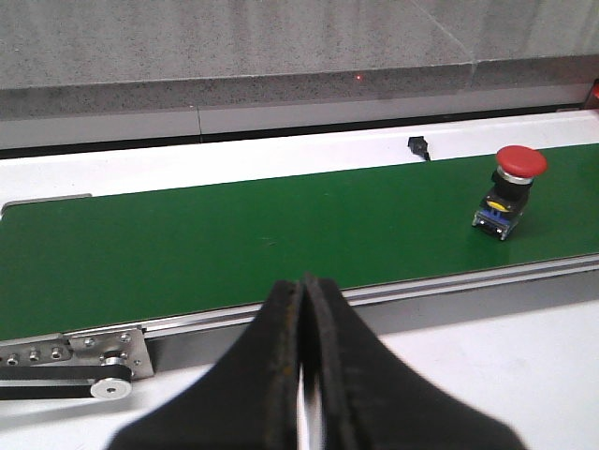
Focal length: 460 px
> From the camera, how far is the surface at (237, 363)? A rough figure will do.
Looking through the camera, the surface at (237, 363) is about 8 cm away.
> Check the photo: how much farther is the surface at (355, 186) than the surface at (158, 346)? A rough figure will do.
In this image, the surface at (355, 186) is behind the surface at (158, 346) by roughly 7 cm.
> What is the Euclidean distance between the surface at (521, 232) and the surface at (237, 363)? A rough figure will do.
Measured point to point, the surface at (521, 232) and the surface at (237, 363) are 39 cm apart.
